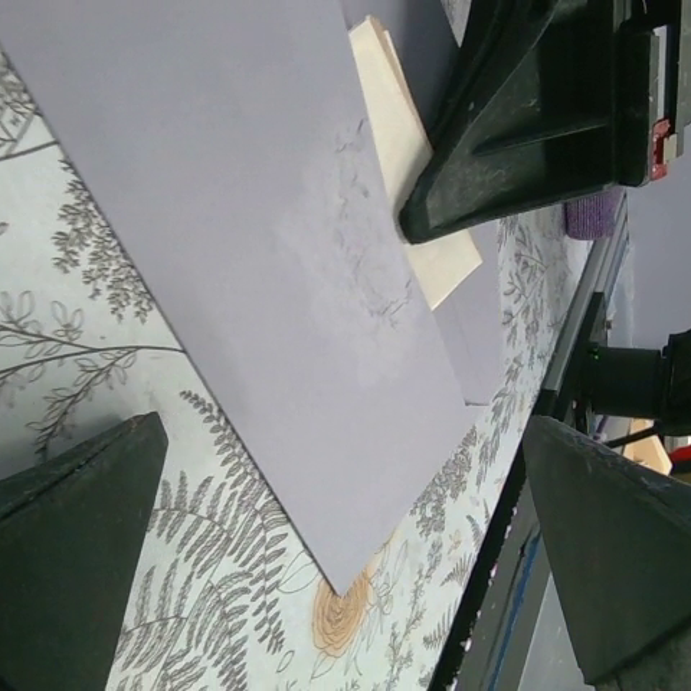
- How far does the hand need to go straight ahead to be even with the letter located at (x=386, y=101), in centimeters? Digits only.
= 10.0
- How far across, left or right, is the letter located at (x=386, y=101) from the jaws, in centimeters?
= 1.4 to the right
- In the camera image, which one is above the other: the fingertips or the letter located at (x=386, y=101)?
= the letter located at (x=386, y=101)
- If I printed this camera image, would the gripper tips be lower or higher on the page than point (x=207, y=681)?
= higher
